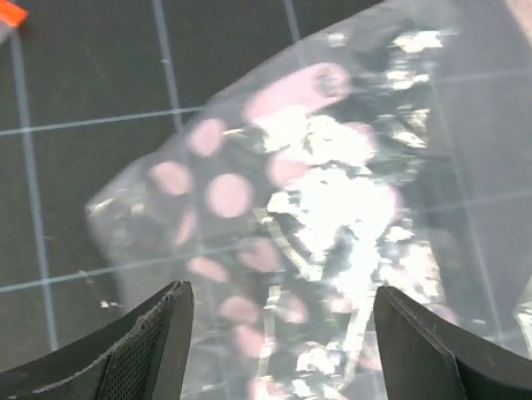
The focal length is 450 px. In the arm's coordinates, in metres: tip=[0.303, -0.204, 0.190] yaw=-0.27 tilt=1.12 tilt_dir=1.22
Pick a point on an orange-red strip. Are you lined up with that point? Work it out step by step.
Orange-red strip: at (14, 14)
Spot straight below the gripper: (242, 326)
Gap right in the image ≈ -0.168 m
Gap up in the image ≈ 0.214 m
Image right, in the arm's axes = (cos(yaw), sin(yaw)) = (cos(-0.27), sin(-0.27)) = (0.964, -0.267)
Image up, in the arm's axes = (-sin(yaw), cos(yaw)) = (0.267, 0.964)
Move = gap right × image right + gap up × image up = -0.168 × (0.964, -0.267) + 0.214 × (0.267, 0.964) = (-0.105, 0.251) m
New position = tip + move = (0.303, -0.204) + (-0.105, 0.251) = (0.198, 0.047) m
Length of the move = √((-0.105)² + 0.251²) = 0.272 m
Lined up (within 0.02 m)? 0.272 ≥ 0.02, so no
